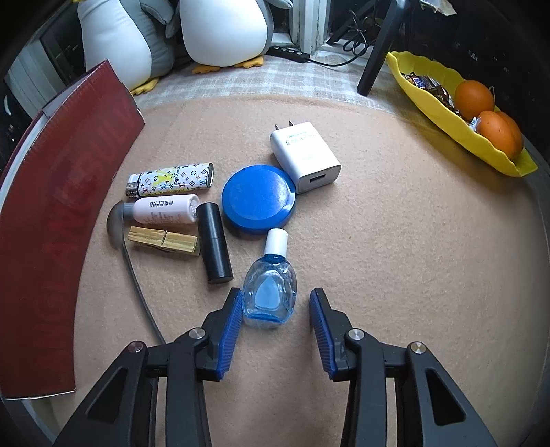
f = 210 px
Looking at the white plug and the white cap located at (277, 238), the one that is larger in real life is the white plug.
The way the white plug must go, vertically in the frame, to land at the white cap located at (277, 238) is down.
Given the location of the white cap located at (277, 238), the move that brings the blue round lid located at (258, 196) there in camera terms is 0.5 in to the right, 1.0 in down and 0.3 in back.
